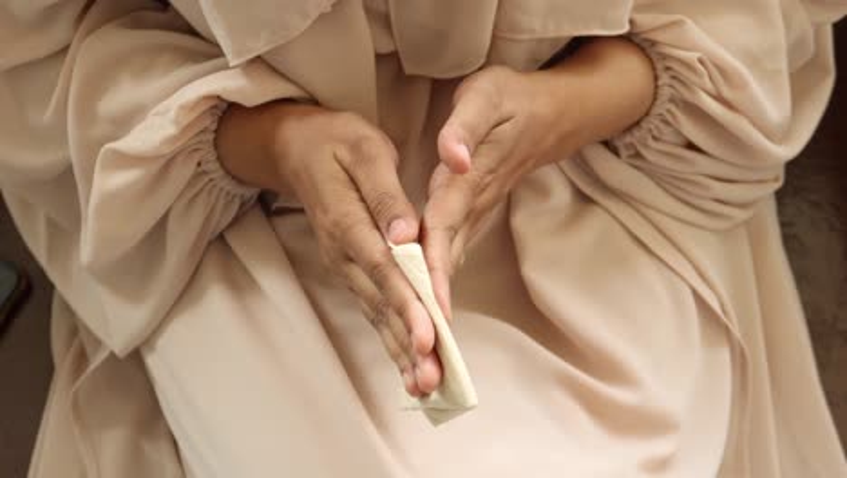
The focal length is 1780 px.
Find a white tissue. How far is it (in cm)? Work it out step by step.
Position in the image: (446, 346)
Edges: (411, 243), (455, 417)
Size in the image = √((455 - 411)² + (417 - 243)²) = 179 px
Real size ≈ 10.0 cm
Depth = focal length · real size / size in the image = 1780 · 10.0 / 179 = 99.4 cm
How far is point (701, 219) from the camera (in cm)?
127.2
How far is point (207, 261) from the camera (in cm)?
122.6
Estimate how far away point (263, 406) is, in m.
1.16
